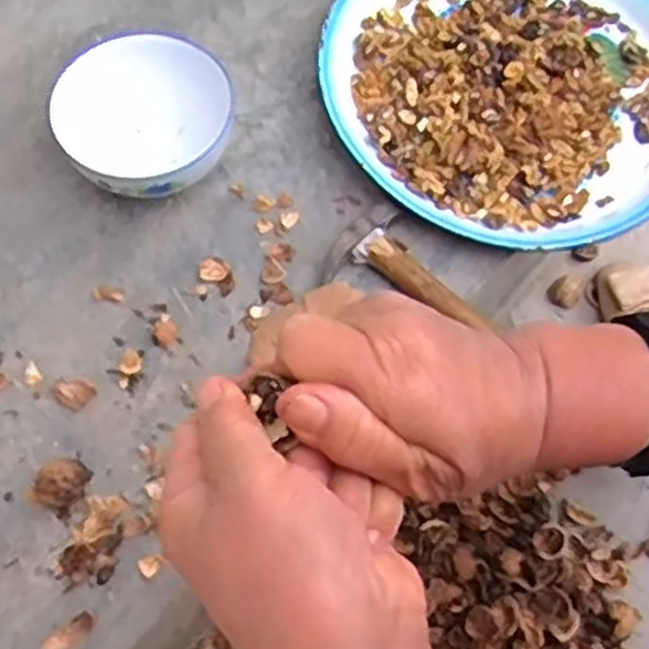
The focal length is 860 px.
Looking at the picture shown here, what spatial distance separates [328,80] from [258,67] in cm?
7.4

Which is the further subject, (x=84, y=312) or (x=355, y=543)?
(x=84, y=312)

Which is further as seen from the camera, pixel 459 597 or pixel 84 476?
pixel 459 597

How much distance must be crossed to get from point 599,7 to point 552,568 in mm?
540

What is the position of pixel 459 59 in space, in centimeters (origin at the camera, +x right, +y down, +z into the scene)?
(12.1, -23.7, 74.9)

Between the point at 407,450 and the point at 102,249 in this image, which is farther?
the point at 102,249

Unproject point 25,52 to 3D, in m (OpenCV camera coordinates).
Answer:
(-0.270, -0.249, 0.801)

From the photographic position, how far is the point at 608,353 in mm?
343

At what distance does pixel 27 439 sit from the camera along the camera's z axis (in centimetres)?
65.7

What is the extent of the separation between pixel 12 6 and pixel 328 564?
2.401 ft

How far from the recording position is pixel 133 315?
0.691 metres

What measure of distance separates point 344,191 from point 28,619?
39.9cm

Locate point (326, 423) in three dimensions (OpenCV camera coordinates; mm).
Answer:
(1, 34, 298)

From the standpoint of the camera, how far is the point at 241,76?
30.92 inches

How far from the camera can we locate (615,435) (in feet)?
1.116

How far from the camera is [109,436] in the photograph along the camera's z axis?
25.91 inches

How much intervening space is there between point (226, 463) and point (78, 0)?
2.201 ft

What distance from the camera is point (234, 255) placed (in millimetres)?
710

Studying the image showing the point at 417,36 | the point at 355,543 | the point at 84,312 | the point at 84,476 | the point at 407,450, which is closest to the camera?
the point at 355,543

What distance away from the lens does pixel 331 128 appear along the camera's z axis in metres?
0.747

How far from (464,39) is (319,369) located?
21.45 inches

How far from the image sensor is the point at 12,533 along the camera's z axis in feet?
2.071

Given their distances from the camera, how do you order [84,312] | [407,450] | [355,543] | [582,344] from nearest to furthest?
[355,543] < [407,450] < [582,344] < [84,312]
